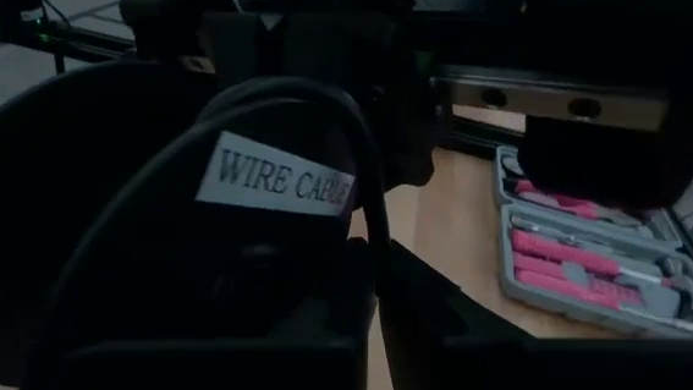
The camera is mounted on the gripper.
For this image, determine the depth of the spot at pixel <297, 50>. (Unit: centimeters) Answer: Approx. 10.2 cm
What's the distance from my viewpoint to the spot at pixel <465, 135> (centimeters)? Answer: Approx. 55.9 cm
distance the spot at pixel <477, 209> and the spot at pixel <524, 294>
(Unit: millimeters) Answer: Approx. 127 mm
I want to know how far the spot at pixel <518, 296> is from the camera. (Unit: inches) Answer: Approx. 14.3 in
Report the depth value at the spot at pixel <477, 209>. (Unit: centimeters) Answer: Approx. 46.4 cm
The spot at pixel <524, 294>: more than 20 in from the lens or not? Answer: Nope
